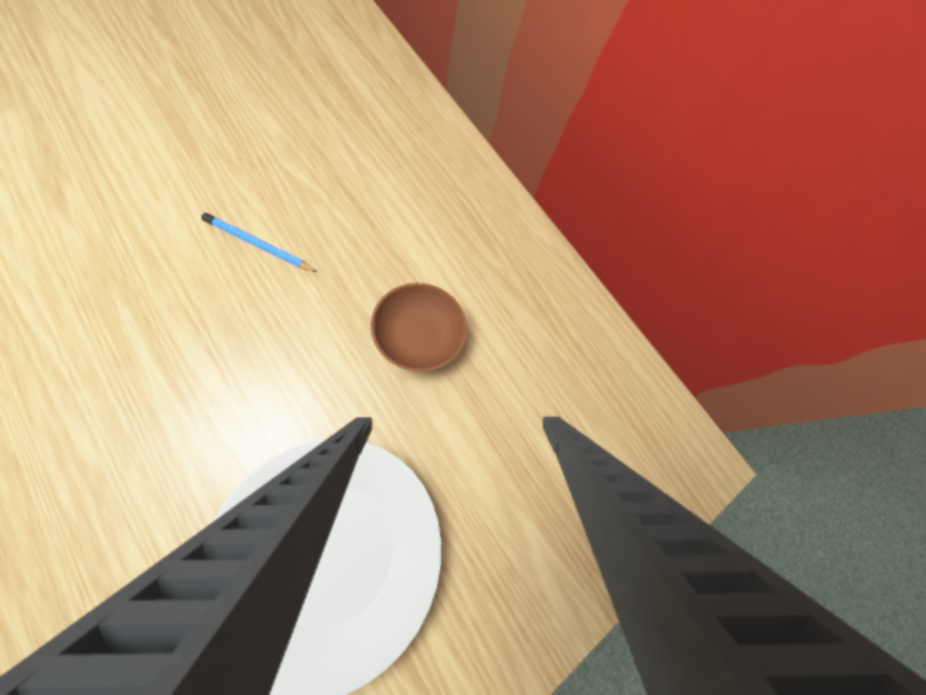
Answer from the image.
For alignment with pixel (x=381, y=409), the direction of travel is left.
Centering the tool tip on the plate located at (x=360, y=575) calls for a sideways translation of 79 millimetres left.
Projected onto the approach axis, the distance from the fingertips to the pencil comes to 283 millimetres.
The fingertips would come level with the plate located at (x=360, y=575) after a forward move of 131 millimetres.
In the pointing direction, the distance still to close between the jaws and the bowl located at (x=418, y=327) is 261 millimetres.
